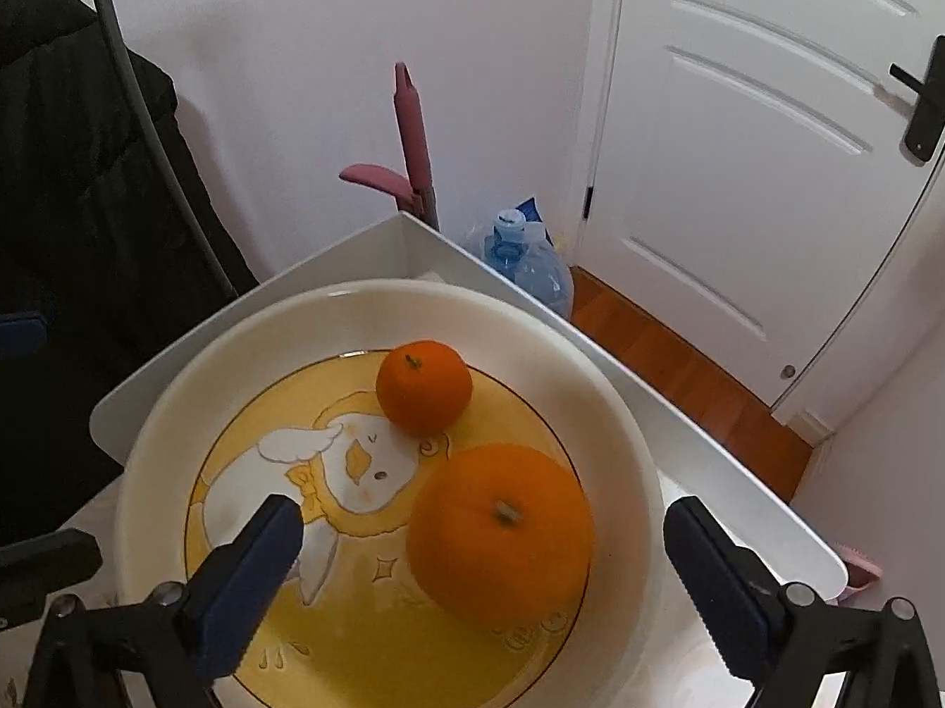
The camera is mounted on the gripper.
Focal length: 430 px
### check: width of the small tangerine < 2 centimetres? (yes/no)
No

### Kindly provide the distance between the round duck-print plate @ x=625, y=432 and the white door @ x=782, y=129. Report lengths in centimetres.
88.6 centimetres

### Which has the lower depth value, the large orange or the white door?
The large orange

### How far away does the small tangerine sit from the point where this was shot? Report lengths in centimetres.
14.8 centimetres

